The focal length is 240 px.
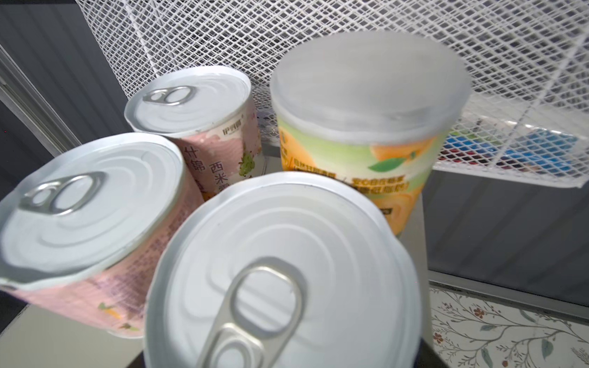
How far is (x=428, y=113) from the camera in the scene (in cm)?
7.3

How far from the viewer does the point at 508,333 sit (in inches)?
15.95

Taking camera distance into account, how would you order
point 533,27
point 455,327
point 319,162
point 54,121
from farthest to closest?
point 54,121 > point 455,327 > point 533,27 > point 319,162

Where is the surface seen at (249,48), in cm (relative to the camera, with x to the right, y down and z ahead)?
(-3.1, -8.6, 16.1)

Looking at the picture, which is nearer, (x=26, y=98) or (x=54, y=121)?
(x=26, y=98)

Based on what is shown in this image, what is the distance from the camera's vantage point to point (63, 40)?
14.53 inches

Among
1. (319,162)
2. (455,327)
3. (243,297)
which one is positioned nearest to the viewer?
(243,297)

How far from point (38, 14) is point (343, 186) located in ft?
1.763

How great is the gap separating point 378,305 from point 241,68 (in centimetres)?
16.7

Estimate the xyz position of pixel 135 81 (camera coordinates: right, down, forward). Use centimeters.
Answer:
(-14.2, -8.6, 21.0)

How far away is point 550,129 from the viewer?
0.161 meters

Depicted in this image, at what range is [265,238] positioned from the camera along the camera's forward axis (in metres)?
0.075

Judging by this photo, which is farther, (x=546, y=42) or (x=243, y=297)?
(x=546, y=42)

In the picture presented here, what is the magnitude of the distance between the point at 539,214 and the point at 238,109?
43.6 cm

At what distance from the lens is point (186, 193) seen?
10.0 cm

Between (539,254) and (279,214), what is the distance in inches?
20.33

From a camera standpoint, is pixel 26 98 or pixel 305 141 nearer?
pixel 305 141

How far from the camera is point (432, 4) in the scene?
4.70 inches

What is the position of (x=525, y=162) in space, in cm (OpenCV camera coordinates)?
(16.0, -1.4, 16.7)

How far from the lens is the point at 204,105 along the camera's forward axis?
13.7 cm

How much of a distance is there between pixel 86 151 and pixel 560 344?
0.657m

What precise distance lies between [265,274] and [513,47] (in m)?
0.160

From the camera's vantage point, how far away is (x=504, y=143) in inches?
6.49
